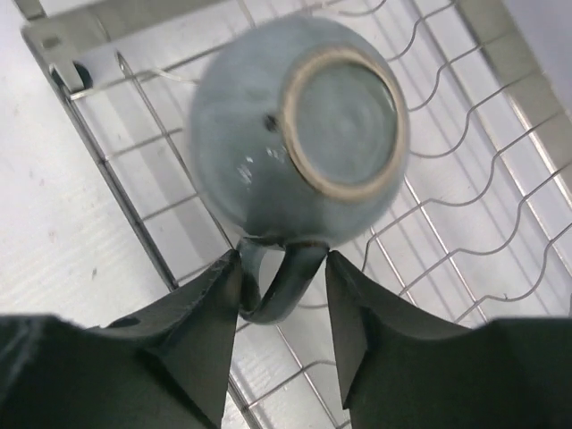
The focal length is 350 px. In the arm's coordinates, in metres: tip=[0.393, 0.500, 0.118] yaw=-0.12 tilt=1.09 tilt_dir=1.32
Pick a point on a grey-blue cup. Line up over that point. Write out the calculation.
Grey-blue cup: pixel (298, 133)
Spot straight below the gripper: (284, 258)
Offset right in the image ≈ -0.006 m, ignoring height (the point only appears right of the landing spot because of the viewpoint)
Offset up in the image ≈ 0.040 m
Image right, in the arm's axes = (cos(yaw), sin(yaw)) = (cos(-0.12), sin(-0.12)) = (0.993, -0.120)
Image up, in the arm's axes = (-sin(yaw), cos(yaw)) = (0.120, 0.993)
Move = offset right × image right + offset up × image up = -0.006 × (0.993, -0.120) + 0.040 × (0.120, 0.993) = (-0.001, 0.040) m
Target = tip + move = (0.393, 0.500) + (-0.001, 0.040) = (0.392, 0.540) m
Length of the move = √((-0.001)² + 0.040²) = 0.040 m
Lined up before the move (within 0.02 m)? 0.040 ≥ 0.02, so no
